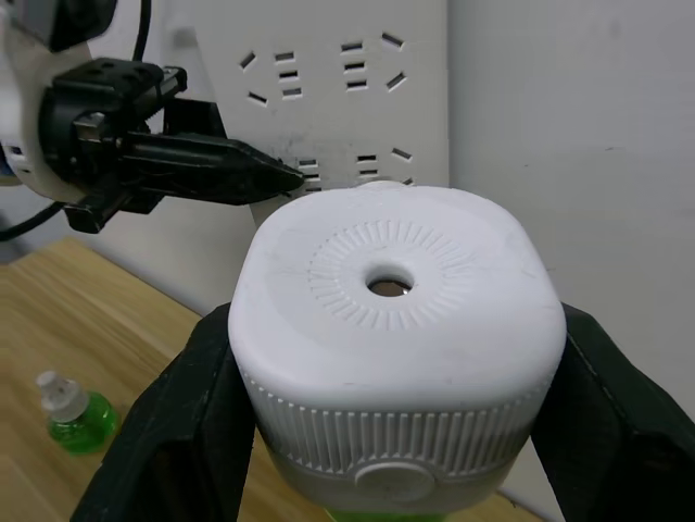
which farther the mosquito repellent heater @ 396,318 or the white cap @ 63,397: the white cap
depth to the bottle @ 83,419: 33.2 cm
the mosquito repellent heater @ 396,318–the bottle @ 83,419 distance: 35.8 cm
